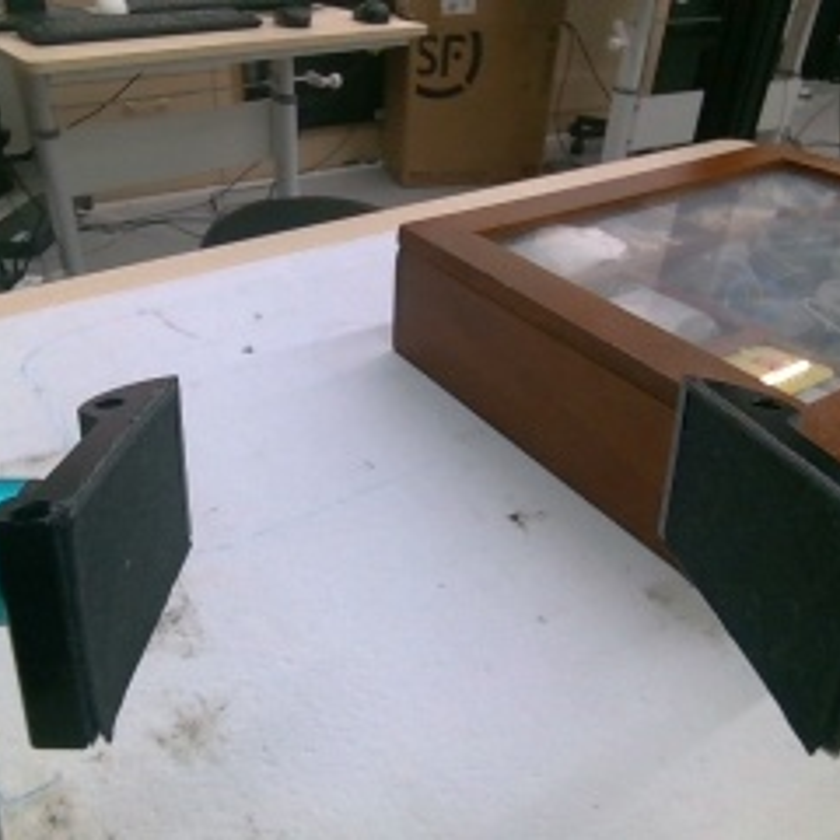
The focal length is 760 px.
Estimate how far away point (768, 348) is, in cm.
25.3
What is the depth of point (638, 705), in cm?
19.8
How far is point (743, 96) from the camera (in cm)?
149.3
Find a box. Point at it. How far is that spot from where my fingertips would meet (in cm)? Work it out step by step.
Where the fingertips would meet: pixel (430, 461), depth ≈ 11.2 cm
Box: pixel (467, 120), depth ≈ 263.9 cm
Ahead = object depth − fingertip depth = 263.9 − 11.2 = 252.7 cm
Right of the fingertips ≈ 37.2 cm
Down from the fingertips ≈ -103.9 cm
Straight-line distance = √(ahead² + right² + down²) = √(252.7² + 37.2² + (-103.9)²) = 275.7 cm
